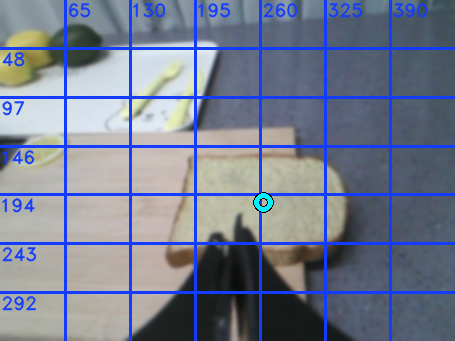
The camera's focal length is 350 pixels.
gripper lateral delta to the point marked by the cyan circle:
2.8 cm to the right.
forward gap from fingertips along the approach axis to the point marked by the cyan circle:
16.8 cm.
